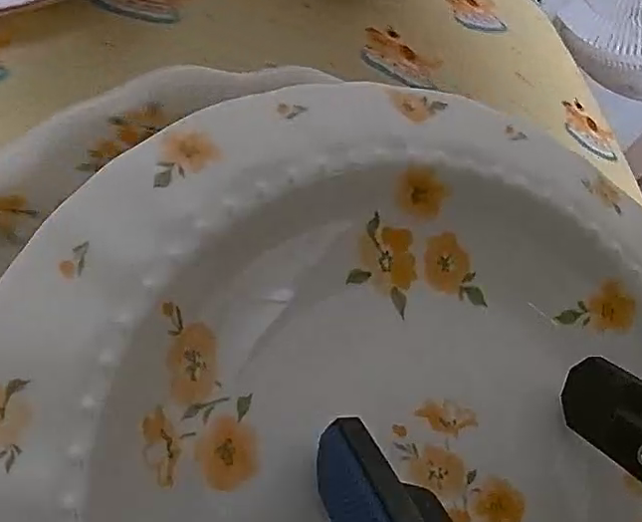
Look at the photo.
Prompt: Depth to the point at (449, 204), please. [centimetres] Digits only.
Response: 14.9

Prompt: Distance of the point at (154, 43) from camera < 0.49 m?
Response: Yes.

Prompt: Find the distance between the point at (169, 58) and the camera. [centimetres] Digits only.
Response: 21.7

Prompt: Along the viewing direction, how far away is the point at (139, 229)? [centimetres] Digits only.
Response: 10.8

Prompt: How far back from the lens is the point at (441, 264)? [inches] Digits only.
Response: 6.0

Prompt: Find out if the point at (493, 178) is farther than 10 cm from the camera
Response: Yes.

